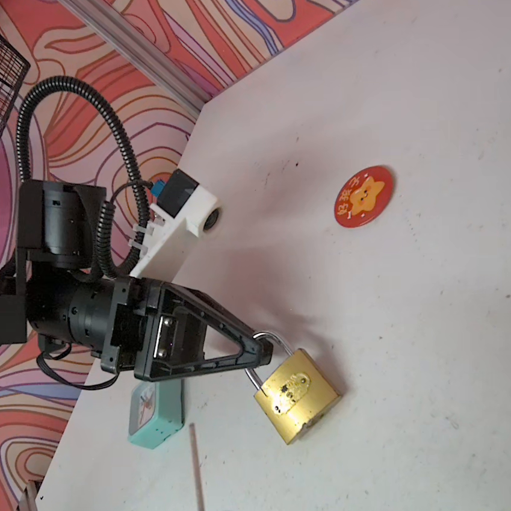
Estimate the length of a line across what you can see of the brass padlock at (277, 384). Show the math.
True size ≈ 4.5 cm
Edges: (257, 401), (310, 358)
Size in pixels = √((310 - 257)² + (401 - 358)²) = 68 px
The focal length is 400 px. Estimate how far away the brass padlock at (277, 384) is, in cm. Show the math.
Distance = focal length × true size / size in pixels = 400 × 4.5 / 68 = 26.5 cm
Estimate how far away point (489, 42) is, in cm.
28.4
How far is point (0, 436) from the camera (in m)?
0.688
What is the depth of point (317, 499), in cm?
25.1
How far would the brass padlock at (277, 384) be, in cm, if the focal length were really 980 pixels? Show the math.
Distance = focal length × true size / size in pixels = 980 × 4.5 / 68 = 64.9 cm
